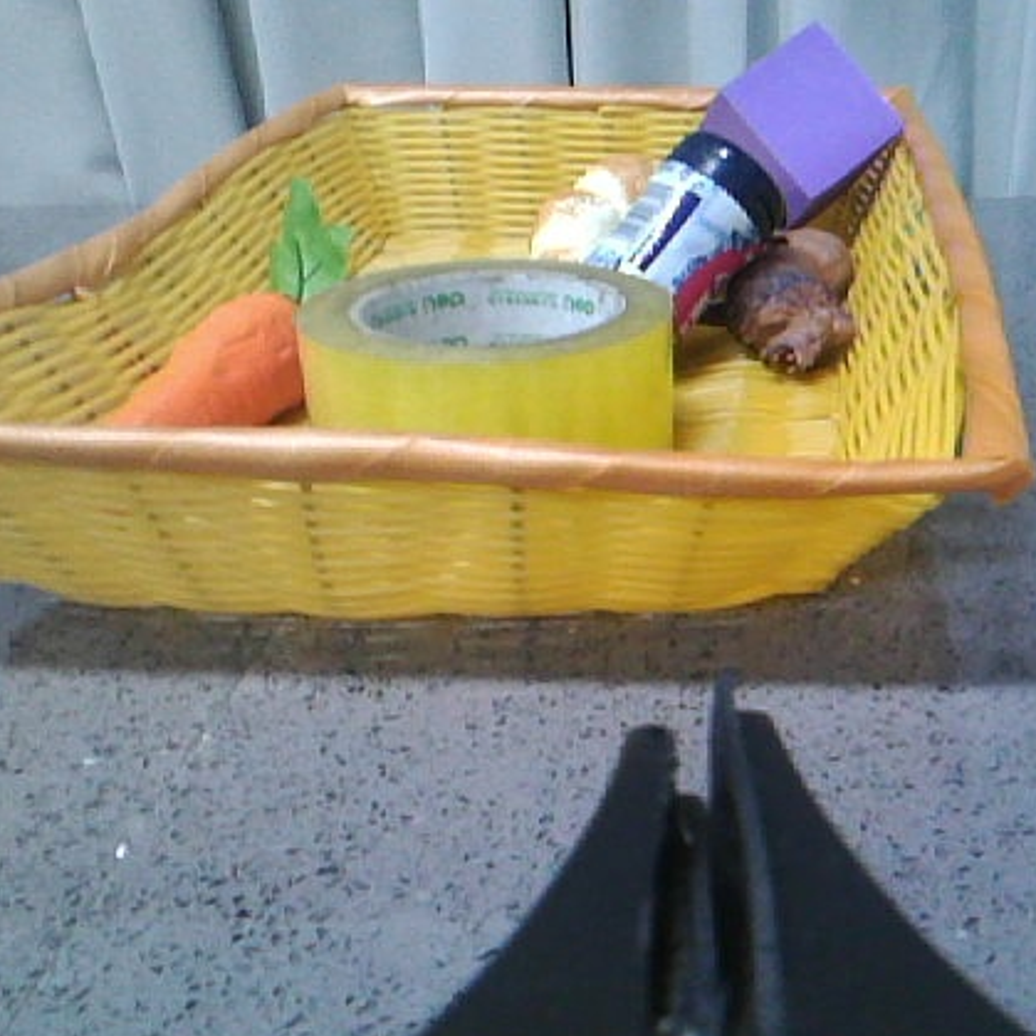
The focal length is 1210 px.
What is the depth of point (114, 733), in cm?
27.1
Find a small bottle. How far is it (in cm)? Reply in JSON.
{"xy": [705, 213], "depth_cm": 43.1}
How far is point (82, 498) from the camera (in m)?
0.268
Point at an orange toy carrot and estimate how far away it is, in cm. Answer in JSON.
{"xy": [233, 374], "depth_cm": 37.4}
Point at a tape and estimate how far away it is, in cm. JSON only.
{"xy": [475, 349], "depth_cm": 32.5}
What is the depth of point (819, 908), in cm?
8.0
